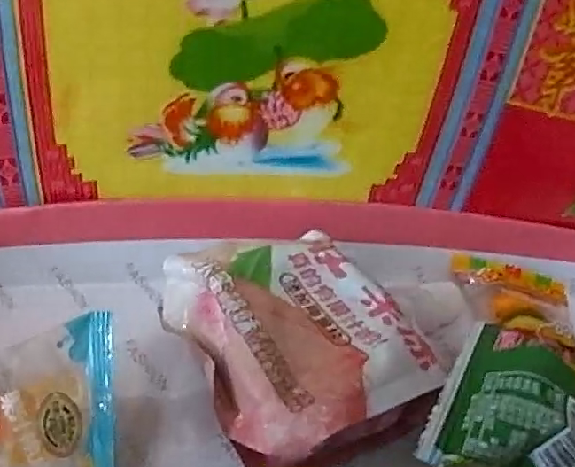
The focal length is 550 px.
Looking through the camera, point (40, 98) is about 0.144 metres away.
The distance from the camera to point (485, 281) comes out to 0.186 metres.
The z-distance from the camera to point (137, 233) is 0.174 metres.
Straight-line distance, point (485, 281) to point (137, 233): 0.121 metres.
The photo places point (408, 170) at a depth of 0.182 metres.
